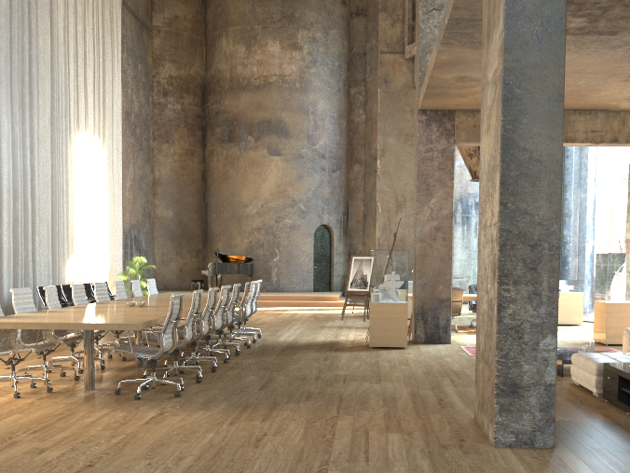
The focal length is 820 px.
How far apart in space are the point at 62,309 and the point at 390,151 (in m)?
12.3

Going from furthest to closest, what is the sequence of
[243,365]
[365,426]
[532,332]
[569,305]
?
[569,305], [243,365], [365,426], [532,332]

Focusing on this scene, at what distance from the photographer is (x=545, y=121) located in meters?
5.89

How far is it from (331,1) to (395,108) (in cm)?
898

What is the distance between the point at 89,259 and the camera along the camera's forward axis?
20792mm

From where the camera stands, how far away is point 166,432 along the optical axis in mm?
6348

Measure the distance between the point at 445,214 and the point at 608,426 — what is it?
285 inches

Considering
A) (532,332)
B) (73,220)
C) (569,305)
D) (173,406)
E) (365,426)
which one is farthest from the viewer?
(73,220)

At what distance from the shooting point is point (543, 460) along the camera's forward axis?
5.43 metres

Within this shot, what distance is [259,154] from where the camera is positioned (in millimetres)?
27375

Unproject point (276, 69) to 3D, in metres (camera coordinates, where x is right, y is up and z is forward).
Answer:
(-1.24, 5.38, 27.40)

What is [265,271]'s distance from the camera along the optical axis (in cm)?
2722

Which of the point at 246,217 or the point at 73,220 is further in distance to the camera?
the point at 246,217

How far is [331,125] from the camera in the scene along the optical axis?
92.2ft

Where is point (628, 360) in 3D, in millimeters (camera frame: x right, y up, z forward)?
(3213, -1264, 8184)

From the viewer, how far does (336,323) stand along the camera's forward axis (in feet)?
59.1

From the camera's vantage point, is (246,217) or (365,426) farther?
(246,217)

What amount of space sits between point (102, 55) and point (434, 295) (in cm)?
1280

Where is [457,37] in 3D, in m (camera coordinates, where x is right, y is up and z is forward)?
(1.59, 2.20, 9.34)

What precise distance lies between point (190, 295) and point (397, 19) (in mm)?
10193

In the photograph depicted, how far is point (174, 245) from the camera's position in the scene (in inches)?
1106

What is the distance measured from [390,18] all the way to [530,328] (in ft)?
52.9

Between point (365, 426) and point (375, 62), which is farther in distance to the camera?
point (375, 62)
